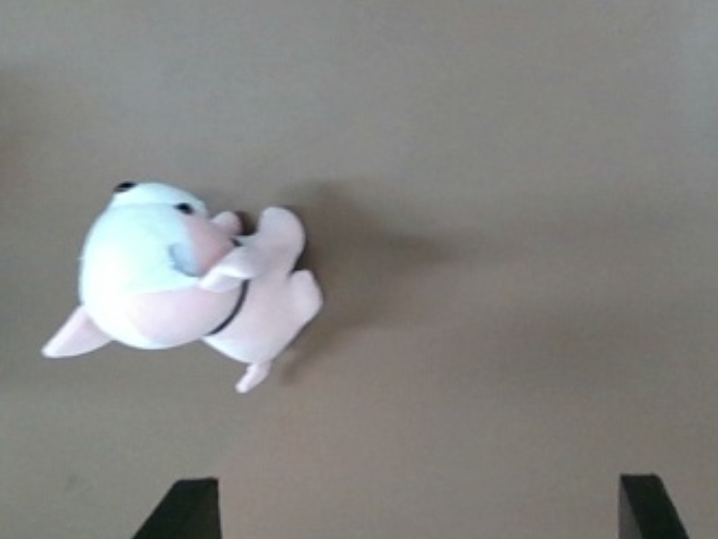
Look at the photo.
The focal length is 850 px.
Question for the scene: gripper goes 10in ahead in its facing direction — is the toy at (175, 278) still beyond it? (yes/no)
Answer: Yes
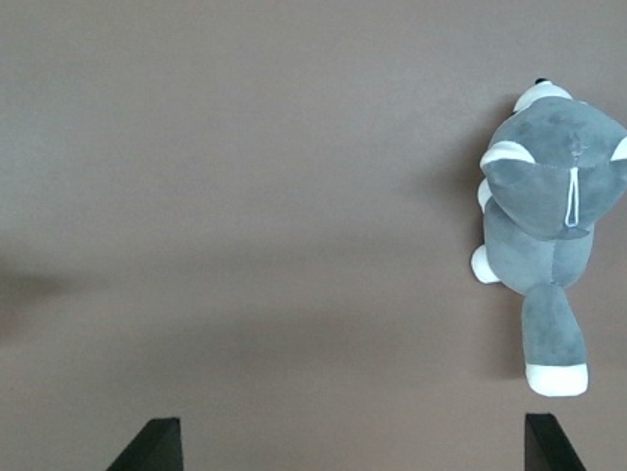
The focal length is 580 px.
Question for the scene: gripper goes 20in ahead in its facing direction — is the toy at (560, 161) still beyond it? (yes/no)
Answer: No
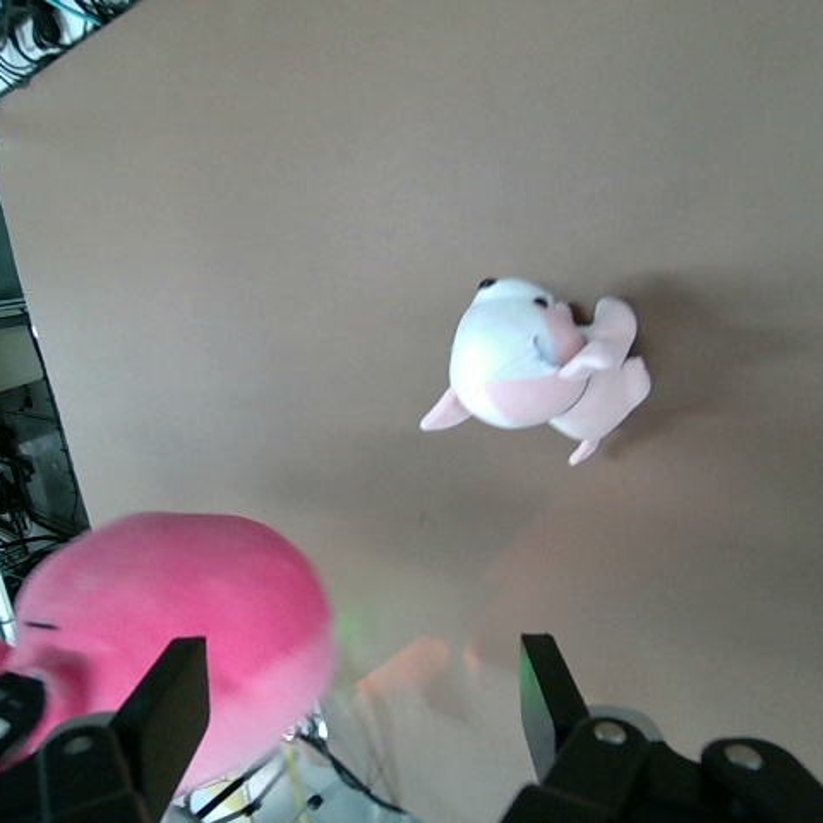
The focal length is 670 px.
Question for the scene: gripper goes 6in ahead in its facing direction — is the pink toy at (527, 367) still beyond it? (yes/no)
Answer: Yes
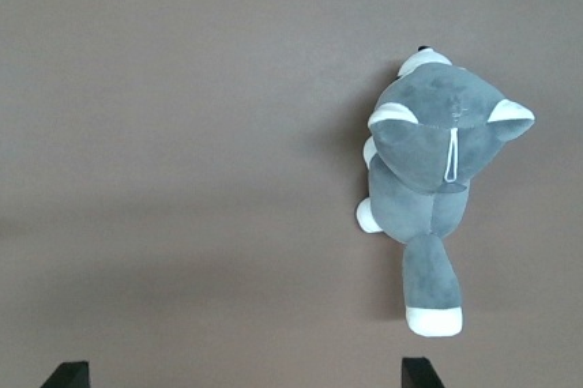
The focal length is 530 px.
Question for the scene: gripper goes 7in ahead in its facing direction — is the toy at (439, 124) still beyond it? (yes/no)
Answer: Yes
